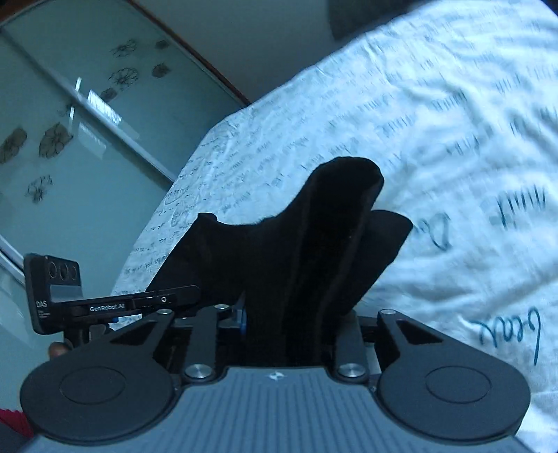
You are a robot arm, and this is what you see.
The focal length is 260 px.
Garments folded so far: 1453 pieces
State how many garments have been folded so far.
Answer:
So far, 1453 pieces have been folded.
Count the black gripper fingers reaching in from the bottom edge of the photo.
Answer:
Two fingers
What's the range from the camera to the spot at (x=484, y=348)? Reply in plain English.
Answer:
The camera sees the spot at (x=484, y=348) at a depth of 6.7 centimetres.
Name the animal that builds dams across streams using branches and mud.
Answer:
The beaver
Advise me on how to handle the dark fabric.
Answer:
Hold it firmly but gently and lift it slowly so it doesn't snag or drag the sheet along.
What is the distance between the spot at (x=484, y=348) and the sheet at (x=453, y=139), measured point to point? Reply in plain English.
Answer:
The spot at (x=484, y=348) and the sheet at (x=453, y=139) sit about 13.3 centimetres from each other.
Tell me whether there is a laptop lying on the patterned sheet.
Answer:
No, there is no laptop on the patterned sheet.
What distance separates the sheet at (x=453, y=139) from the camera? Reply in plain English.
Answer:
In camera coordinates, the sheet at (x=453, y=139) has a depth of 13.7 centimetres.
